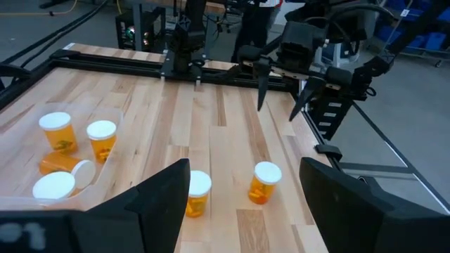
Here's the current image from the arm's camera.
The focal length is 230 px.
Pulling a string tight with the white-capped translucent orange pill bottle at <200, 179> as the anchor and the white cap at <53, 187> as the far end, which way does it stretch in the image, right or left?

Left.

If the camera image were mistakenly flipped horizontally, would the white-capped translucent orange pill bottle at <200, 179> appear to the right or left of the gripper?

Right.

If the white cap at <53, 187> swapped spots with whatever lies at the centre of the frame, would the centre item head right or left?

Left.

